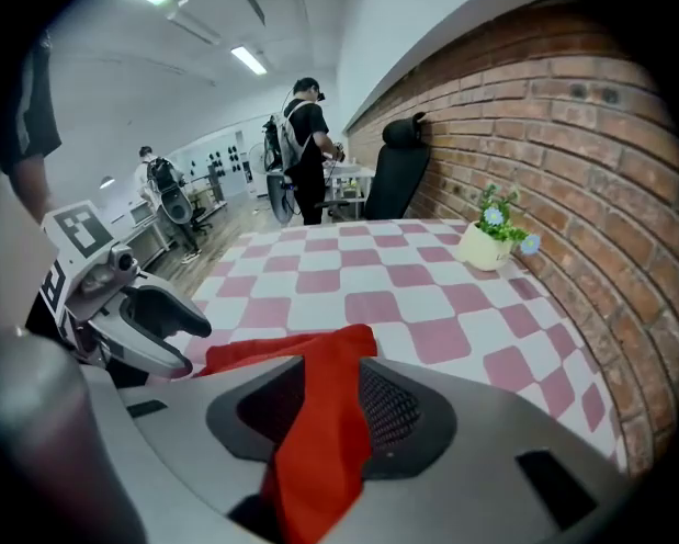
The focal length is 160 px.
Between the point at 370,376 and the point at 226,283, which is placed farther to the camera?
the point at 226,283

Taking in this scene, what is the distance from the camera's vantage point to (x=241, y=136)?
371.0cm

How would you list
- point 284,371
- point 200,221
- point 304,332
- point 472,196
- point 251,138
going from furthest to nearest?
point 251,138
point 200,221
point 472,196
point 304,332
point 284,371

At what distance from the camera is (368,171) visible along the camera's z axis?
1.588 metres

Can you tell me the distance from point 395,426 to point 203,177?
5828 mm

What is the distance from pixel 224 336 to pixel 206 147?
640.1 cm

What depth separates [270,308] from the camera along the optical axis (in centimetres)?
26.0

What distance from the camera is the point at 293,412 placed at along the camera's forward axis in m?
0.082

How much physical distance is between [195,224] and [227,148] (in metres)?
2.946

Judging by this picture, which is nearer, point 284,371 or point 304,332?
point 284,371

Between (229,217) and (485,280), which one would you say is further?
(229,217)

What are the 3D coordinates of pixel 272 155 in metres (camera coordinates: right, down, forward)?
(-0.484, -0.864, 1.023)

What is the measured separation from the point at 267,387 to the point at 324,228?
460 millimetres

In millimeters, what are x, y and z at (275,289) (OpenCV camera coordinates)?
(-119, 32, 297)

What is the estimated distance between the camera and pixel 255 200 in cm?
427.4

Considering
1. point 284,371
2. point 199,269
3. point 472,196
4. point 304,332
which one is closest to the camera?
point 284,371

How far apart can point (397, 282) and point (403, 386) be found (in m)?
0.244

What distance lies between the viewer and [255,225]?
2715mm

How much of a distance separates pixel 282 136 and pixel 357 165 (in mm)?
986

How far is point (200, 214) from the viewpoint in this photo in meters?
2.723

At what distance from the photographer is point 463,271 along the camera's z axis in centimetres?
30.4

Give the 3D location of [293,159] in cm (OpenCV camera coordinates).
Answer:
(-28.5, -71.2, 91.1)

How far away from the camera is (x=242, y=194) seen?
4.628m
